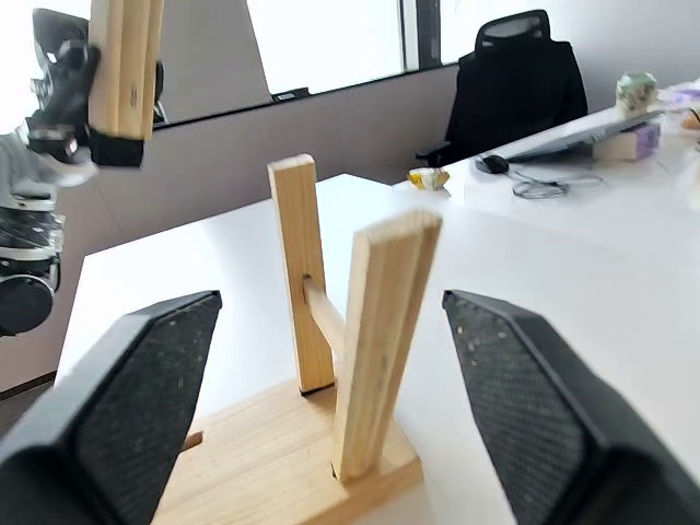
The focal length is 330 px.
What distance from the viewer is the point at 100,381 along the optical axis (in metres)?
0.056

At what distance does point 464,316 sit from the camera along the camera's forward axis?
8.9 centimetres

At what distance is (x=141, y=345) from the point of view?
6.4cm

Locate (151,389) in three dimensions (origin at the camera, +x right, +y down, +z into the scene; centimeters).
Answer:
(-3.9, 2.2, 6.6)

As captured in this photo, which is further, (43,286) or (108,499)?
(43,286)

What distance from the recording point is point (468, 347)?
86 millimetres

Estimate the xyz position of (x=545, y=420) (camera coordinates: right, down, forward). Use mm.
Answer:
(34, 24, 57)

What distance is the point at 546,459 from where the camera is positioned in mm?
56

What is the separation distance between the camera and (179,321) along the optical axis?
0.255ft

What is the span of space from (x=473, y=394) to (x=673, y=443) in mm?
277

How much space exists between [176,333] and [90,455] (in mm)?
28

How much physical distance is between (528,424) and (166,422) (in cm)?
7.3

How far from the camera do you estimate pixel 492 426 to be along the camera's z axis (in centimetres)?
7.5

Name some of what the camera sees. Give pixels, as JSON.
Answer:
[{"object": "black swivel chair", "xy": [514, 78]}, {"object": "windows", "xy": [327, 43]}]

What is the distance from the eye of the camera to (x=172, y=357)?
0.074m

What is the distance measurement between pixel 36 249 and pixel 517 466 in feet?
1.727

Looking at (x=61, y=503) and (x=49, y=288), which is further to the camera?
(x=49, y=288)
